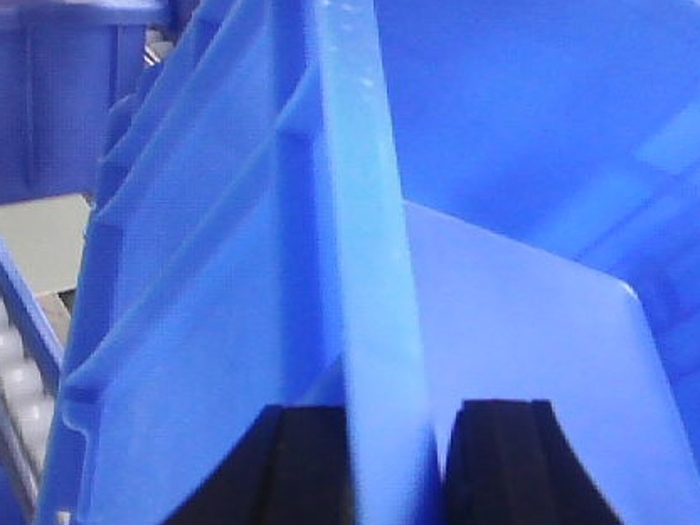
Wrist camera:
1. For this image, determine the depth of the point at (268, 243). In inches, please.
About 5.4 inches
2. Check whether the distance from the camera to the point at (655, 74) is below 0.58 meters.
Yes
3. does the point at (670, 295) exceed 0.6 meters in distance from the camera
No
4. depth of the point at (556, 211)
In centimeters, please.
About 41.3 centimeters
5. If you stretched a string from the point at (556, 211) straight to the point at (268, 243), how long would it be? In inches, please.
About 11.8 inches
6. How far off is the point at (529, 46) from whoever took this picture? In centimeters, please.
About 33.1 centimeters
